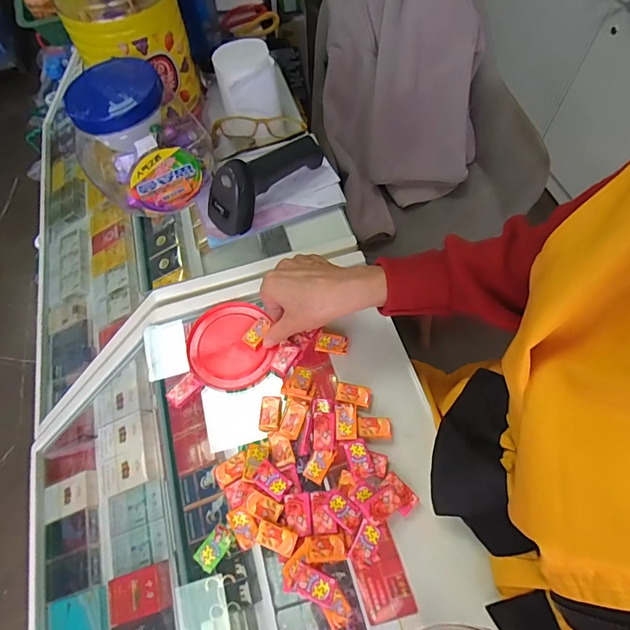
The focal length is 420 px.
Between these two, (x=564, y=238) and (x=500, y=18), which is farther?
(x=500, y=18)

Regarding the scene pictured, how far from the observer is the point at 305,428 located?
15.93 inches

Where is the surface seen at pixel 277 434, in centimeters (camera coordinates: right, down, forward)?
(-3.7, 11.8, 41.4)

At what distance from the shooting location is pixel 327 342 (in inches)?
18.13

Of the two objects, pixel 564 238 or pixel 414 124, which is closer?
pixel 564 238

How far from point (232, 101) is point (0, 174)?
61.63 inches

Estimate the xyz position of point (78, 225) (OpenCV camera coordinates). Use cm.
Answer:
(-50.7, -19.3, 89.5)

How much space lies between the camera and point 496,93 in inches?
38.44

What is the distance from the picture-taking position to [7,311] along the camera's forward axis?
1479mm

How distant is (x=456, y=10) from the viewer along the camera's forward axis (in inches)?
35.76

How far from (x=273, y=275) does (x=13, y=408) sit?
1.350m

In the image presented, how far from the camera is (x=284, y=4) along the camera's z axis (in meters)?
1.760

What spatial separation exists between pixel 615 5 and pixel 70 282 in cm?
153.7

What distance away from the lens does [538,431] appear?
20.2cm

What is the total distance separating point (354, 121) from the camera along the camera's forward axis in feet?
3.284

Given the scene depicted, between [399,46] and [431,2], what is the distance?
105mm

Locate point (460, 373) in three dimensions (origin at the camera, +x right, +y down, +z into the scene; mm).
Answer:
(172, 69, 496)

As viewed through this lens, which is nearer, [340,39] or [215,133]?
[215,133]

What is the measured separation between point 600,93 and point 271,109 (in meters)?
1.112

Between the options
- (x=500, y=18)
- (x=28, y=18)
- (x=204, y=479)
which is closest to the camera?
(x=204, y=479)

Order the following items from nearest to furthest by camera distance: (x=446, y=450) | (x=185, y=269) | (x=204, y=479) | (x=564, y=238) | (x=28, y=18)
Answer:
(x=564, y=238) → (x=446, y=450) → (x=204, y=479) → (x=185, y=269) → (x=28, y=18)

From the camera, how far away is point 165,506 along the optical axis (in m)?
0.597

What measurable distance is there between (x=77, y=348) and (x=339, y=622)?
0.668m
